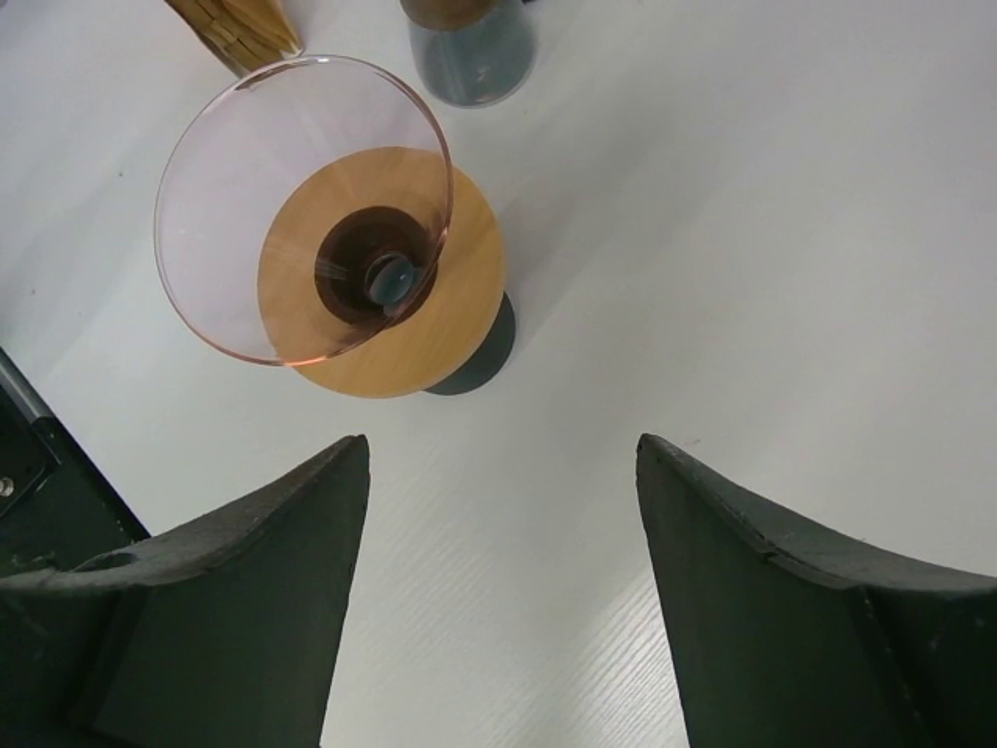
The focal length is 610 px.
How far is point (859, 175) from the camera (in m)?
0.386
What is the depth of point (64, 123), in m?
0.508
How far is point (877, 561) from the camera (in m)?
0.073
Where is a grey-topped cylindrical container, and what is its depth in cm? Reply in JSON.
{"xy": [472, 45], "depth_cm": 38.9}
